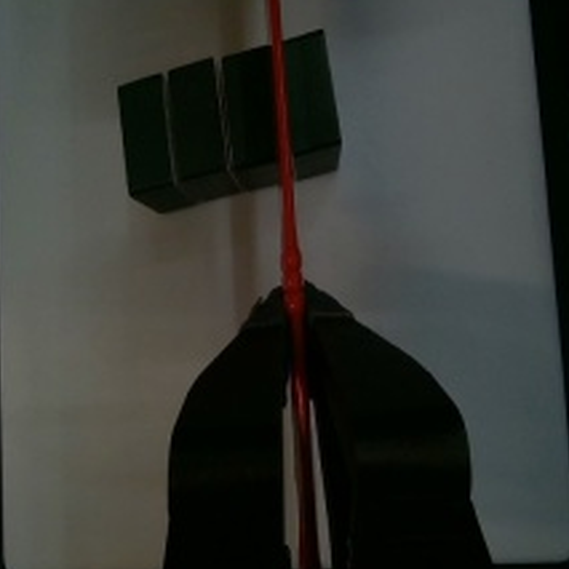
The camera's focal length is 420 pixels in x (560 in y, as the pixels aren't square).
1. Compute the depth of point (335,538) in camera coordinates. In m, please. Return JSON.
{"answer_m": 0.104}
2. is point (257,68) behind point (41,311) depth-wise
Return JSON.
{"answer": false}
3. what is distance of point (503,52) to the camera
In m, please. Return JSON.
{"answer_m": 0.199}
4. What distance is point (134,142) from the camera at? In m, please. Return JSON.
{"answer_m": 0.173}
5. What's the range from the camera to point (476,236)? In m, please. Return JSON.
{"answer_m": 0.197}
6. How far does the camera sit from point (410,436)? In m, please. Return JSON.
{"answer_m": 0.073}
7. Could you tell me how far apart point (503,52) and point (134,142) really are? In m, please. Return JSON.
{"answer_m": 0.175}
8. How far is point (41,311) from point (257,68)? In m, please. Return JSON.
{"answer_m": 0.148}
